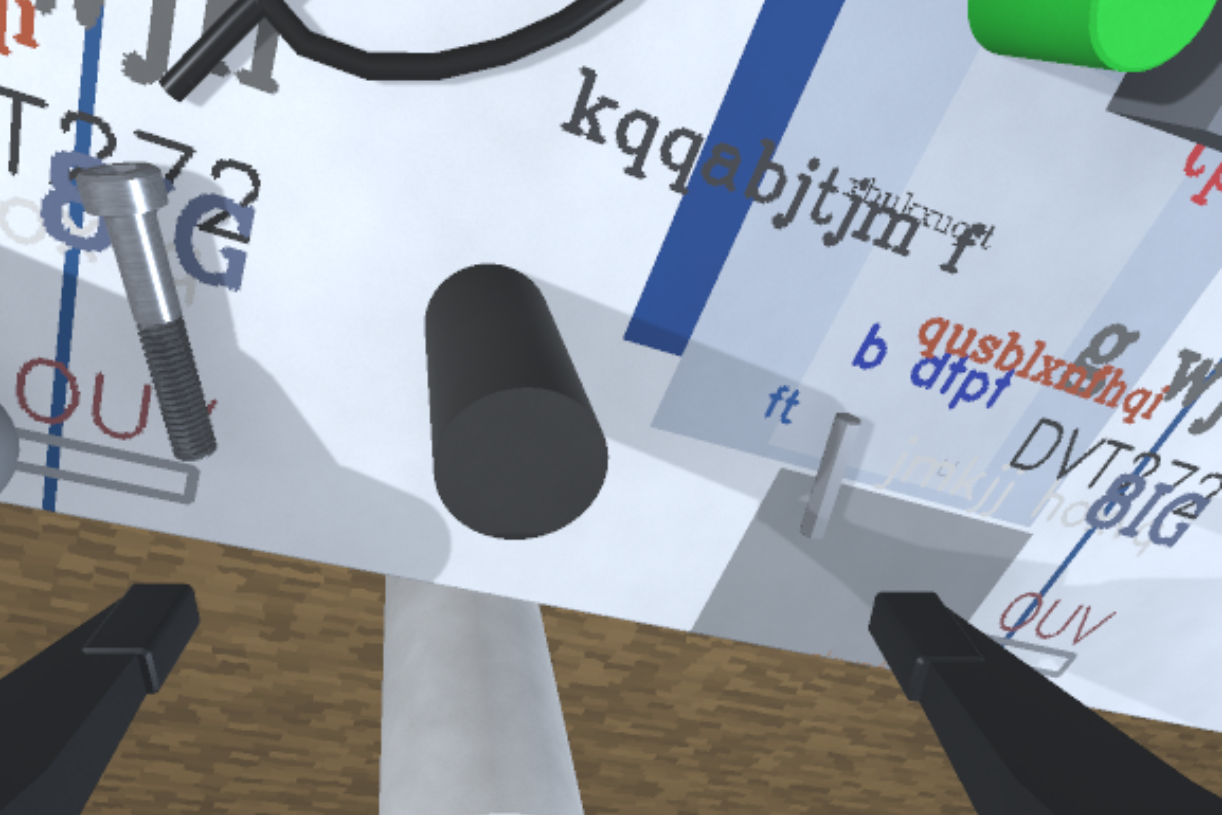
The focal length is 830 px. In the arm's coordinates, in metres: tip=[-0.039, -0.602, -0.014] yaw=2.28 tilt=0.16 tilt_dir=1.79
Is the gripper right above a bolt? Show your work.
Bolt: at (151, 295)
Where the gripper would land: (499, 433)
Error right in the picture ≈ -0.079 m
Error up in the picture ≈ 0.009 m
Picture right, in the arm's axes = (cos(yaw), sin(yaw)) = (cos(2.28), sin(2.28)) = (-0.651, 0.759)
Picture up, in the arm's axes = (-sin(yaw), cos(yaw)) = (-0.759, -0.651)
Move = error right × picture right + error up × picture up = -0.079 × (-0.651, 0.759) + 0.009 × (-0.759, -0.651) = (0.045, -0.066) m
Target = tip + move = (-0.039, -0.602) + (0.045, -0.066) = (0.006, -0.668) m
Distance to move = √(0.045² + (-0.066)²) = 0.080 m
Lined up (within 0.02 m)? 0.080 ≥ 0.02, so no
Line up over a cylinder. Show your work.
Cylinder: at (507, 409)
Where the gripper would land: (499, 433)
Error right in the picture ≈ 0.002 m
Error up in the picture ≈ 0.005 m
Picture right, in the arm's axes = (cos(yaw), sin(yaw)) = (cos(2.28), sin(2.28)) = (-0.651, 0.759)
Picture up, in the arm's axes = (-sin(yaw), cos(yaw)) = (-0.759, -0.651)
Move = error right × picture right + error up × picture up = 0.002 × (-0.651, 0.759) + 0.005 × (-0.759, -0.651) = (-0.005, -0.002) m
Target = tip + move = (-0.039, -0.602) + (-0.005, -0.002) = (-0.044, -0.604) m
Distance to move = √((-0.005)² + (-0.002)²) = 0.005 m
Lined up before the move (within 0.02 m)? 0.005 < 0.02, so yes
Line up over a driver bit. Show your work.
Driver bit: at (831, 475)
Where the gripper would land: (499, 433)
Error right in the picture ≈ 0.115 m
Error up in the picture ≈ -0.062 m
Picture right, in the arm's axes = (cos(yaw), sin(yaw)) = (cos(2.28), sin(2.28)) = (-0.651, 0.759)
Picture up, in the arm's axes = (-sin(yaw), cos(yaw)) = (-0.759, -0.651)
Move = error right × picture right + error up × picture up = 0.115 × (-0.651, 0.759) + (-0.062) × (-0.759, -0.651) = (-0.028, 0.128) m
Target = tip + move = (-0.039, -0.602) + (-0.028, 0.128) = (-0.067, -0.474) m
Distance to move = √((-0.028)² + 0.128²) = 0.131 m
Lined up before the move (within 0.02 m)? 0.131 ≥ 0.02, so no
